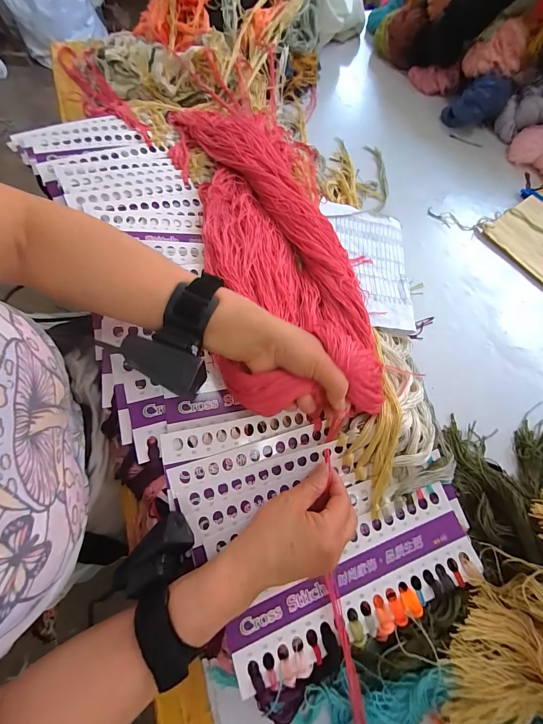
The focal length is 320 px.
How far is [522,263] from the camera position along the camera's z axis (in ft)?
1.57

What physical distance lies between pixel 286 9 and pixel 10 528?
83.6 cm

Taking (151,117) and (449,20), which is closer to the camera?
(151,117)

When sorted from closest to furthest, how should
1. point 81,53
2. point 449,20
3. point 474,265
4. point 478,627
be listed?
point 478,627, point 474,265, point 449,20, point 81,53

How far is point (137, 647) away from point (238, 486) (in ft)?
0.42

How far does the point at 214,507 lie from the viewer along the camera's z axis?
1.050ft

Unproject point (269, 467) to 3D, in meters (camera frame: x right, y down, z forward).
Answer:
(0.001, 0.101, 0.326)

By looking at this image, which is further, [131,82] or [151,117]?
[131,82]

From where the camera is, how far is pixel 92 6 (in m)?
1.65

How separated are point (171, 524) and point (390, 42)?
3.193ft

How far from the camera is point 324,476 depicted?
1.023ft

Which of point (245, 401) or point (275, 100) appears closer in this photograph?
point (245, 401)

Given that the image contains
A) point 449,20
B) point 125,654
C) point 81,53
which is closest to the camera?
point 125,654

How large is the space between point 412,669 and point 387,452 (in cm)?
17.6

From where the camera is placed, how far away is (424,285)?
462 mm

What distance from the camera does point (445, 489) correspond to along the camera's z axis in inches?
13.50

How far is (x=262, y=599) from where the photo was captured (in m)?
0.31

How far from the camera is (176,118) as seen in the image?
486 mm

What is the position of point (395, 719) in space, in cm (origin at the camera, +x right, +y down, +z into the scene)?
(10.7, 29.7, 29.1)

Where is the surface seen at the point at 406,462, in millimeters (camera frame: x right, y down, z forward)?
(140, 100, 329)

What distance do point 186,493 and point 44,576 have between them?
0.13 m

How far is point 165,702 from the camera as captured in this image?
0.31 metres

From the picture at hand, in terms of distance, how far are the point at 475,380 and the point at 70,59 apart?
971 millimetres
